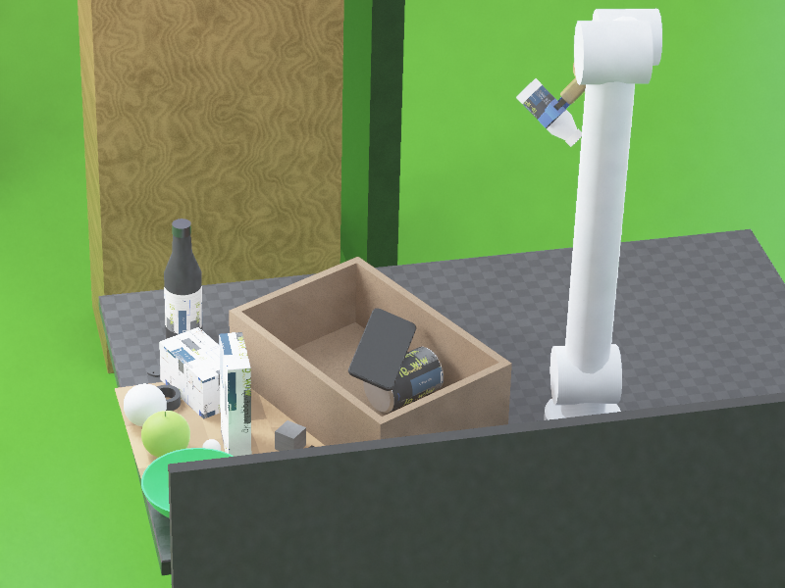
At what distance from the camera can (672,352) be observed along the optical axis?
4321 mm

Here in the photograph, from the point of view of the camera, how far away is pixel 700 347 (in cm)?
433.5

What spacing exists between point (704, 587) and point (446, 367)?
59.9 centimetres

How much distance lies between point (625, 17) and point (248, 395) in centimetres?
84.2

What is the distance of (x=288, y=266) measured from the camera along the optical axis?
5.54 metres

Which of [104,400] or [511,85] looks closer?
[104,400]

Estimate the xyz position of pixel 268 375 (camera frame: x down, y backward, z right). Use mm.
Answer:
(128, -4152, -195)

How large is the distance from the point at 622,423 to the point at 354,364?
1.985 feet

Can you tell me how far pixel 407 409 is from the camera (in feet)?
13.03

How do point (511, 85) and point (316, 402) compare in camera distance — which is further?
point (511, 85)

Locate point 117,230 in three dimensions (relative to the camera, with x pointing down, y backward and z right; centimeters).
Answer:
(-12.9, -539.7, -56.1)

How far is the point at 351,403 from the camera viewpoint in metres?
3.98

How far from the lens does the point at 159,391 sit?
409.7cm

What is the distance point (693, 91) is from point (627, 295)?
2296 millimetres

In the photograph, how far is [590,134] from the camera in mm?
3805

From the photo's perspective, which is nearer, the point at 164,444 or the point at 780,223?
the point at 164,444

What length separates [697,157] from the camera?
6.40m

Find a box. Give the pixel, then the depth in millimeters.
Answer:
(235,394), 3955 millimeters

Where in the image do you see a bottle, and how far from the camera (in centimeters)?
[539,107], 436.7 centimeters
